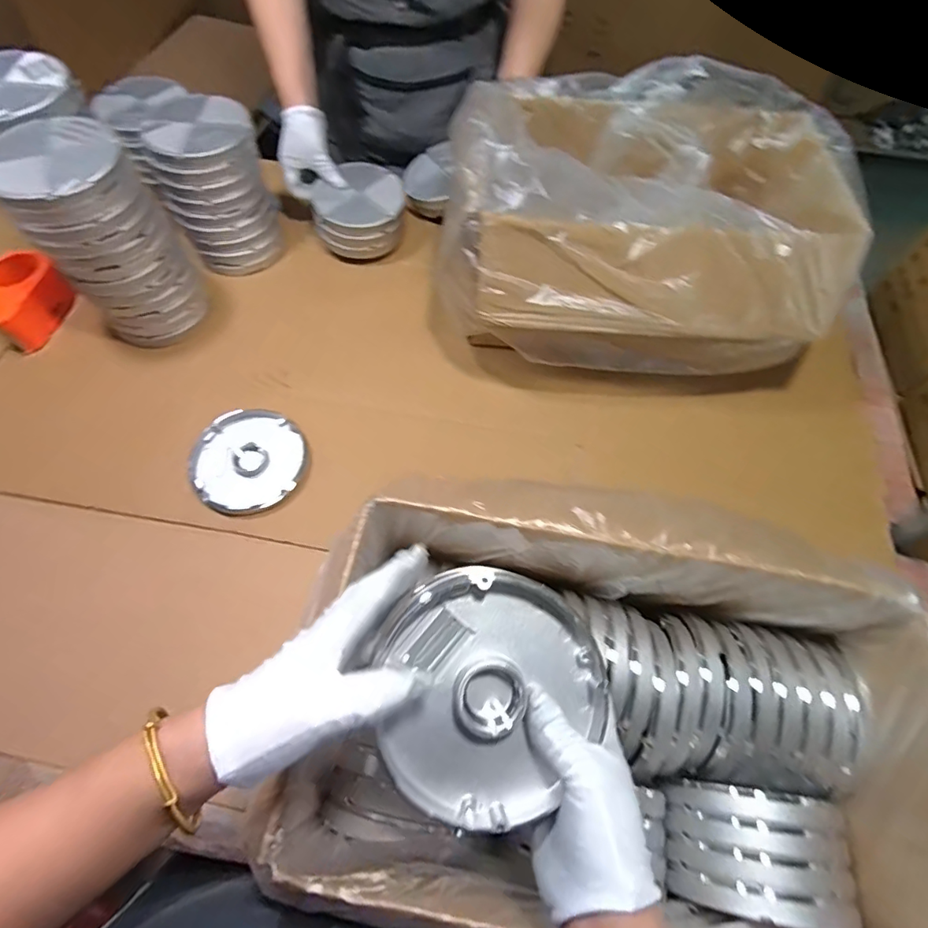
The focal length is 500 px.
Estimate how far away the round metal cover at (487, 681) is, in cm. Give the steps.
Endpoints: (487, 566), (487, 834)
True size ≈ 16.1 cm
Apparent size = 834 − 566 = 268 px
Depth = focal length × true size / apparent size = 500 × 16.1 / 268 = 30.0 cm
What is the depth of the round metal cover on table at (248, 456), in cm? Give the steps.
Endpoints: (188, 462), (309, 462)
True size ≈ 14.9 cm
Apparent size = 309 − 188 = 121 px
Depth = focal length × true size / apparent size = 500 × 14.9 / 121 = 61.6 cm
